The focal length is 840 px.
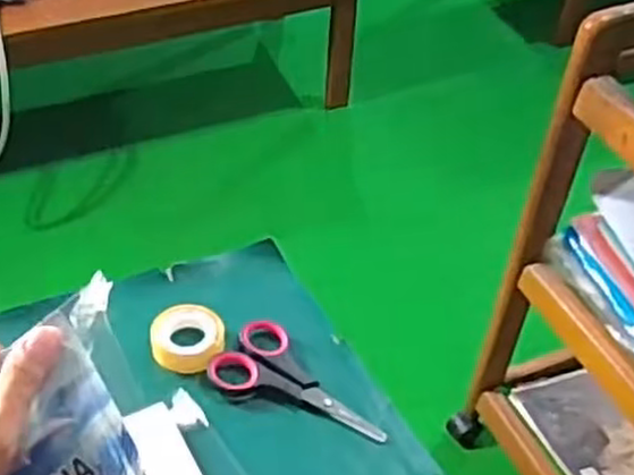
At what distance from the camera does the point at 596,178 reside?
970mm

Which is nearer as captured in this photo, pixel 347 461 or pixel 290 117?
pixel 347 461

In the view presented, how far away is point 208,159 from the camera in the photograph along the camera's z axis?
179.3 cm

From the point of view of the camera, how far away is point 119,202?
171.1 cm

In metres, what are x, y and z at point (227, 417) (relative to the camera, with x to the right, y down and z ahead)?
(-0.054, 0.107, 0.493)

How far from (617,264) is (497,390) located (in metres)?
0.34

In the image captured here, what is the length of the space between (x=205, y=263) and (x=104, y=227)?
46.68 inches

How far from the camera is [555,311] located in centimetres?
102.5

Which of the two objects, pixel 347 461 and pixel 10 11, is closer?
pixel 347 461

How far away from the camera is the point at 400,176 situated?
1847mm

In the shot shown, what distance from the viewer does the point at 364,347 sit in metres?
1.96

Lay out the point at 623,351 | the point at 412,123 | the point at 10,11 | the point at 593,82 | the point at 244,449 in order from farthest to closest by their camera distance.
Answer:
the point at 412,123 → the point at 10,11 → the point at 623,351 → the point at 593,82 → the point at 244,449

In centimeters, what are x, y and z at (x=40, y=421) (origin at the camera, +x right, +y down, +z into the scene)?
(-12.2, 8.1, 35.9)

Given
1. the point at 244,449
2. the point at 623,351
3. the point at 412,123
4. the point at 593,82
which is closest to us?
the point at 244,449

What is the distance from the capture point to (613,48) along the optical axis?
2.765ft

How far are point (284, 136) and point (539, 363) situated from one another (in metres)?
0.81

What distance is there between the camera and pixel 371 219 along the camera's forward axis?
1886mm

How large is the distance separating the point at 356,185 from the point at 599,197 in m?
0.93

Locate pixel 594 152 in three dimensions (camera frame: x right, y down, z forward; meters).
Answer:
(0.306, -0.094, 0.958)

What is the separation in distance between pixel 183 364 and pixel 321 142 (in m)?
1.37

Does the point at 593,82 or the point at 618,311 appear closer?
the point at 593,82

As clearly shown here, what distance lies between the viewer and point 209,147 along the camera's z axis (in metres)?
1.79

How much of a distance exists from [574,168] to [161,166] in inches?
39.10
